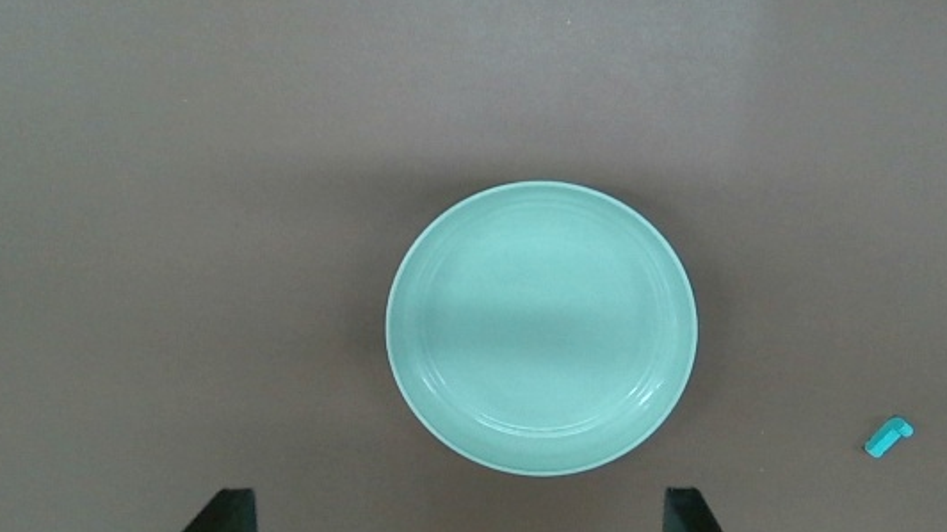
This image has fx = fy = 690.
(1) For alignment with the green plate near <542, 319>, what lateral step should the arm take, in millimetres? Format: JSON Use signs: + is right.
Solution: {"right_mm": 34}
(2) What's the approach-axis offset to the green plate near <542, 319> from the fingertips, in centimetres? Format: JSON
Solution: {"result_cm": 29.4}
